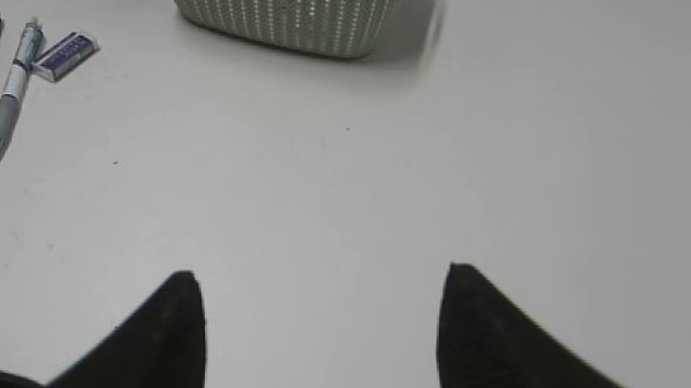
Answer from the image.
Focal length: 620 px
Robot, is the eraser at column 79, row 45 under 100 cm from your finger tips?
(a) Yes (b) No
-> a
